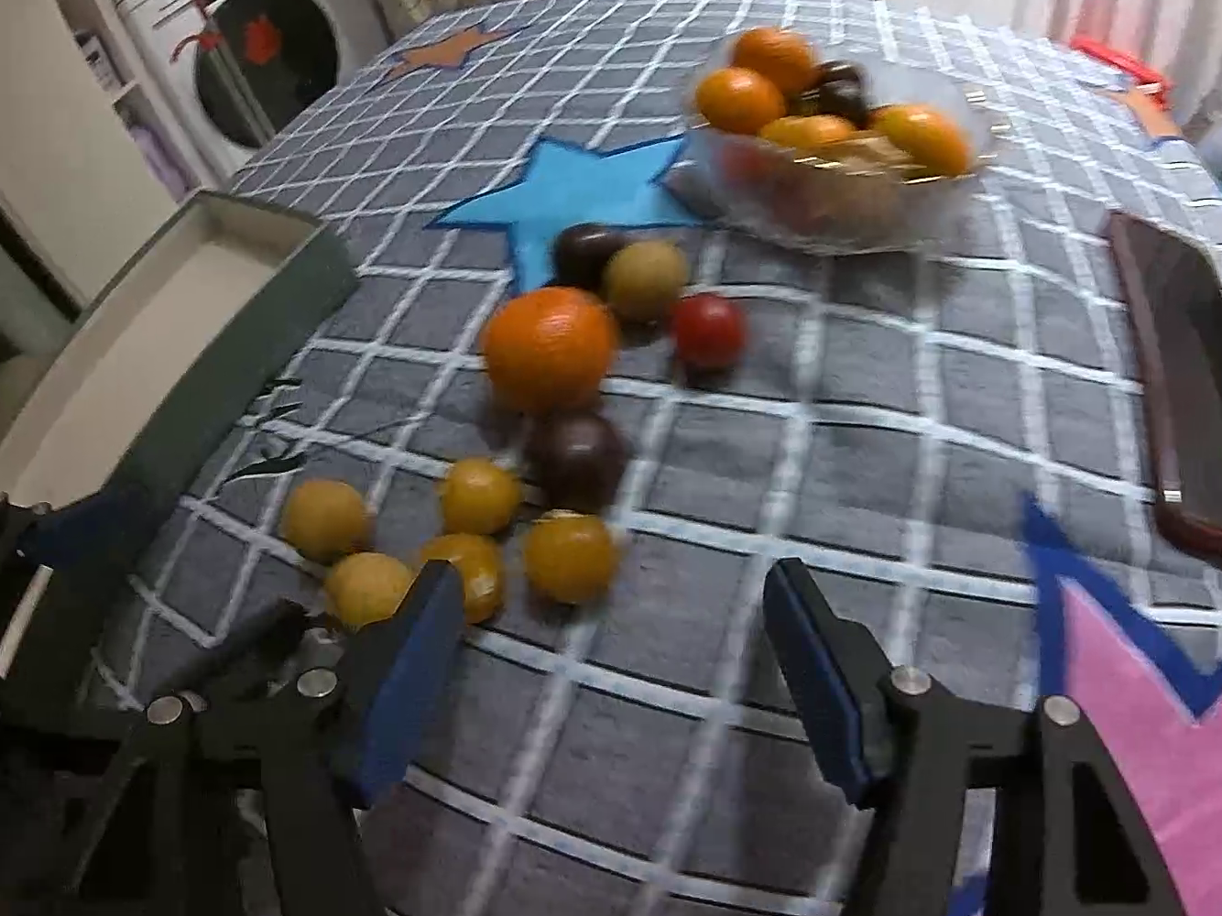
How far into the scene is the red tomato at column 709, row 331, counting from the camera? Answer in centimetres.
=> Approximately 15.9 cm.
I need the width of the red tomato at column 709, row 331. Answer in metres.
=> Approximately 0.022 m.
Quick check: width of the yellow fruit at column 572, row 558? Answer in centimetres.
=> Approximately 2.3 cm.
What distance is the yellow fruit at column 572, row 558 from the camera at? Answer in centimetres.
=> Approximately 12.8 cm.
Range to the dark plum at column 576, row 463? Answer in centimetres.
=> Approximately 14.0 cm.
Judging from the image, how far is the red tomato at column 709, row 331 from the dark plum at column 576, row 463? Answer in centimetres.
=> Approximately 5.5 cm.
